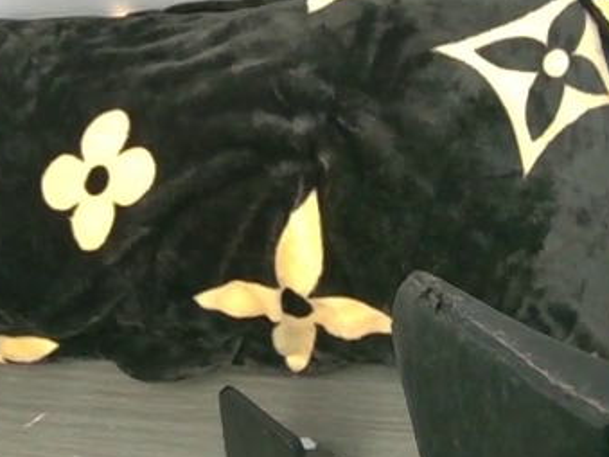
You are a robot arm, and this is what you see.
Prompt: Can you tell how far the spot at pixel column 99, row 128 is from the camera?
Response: Around 613 mm.

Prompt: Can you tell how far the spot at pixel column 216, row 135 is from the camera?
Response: Around 577 mm.

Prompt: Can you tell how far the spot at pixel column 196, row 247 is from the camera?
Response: Around 586 mm.

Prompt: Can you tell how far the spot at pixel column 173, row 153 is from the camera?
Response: Around 586 mm.

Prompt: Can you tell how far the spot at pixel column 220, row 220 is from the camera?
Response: Around 575 mm.

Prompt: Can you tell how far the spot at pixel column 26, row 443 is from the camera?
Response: Around 719 mm.

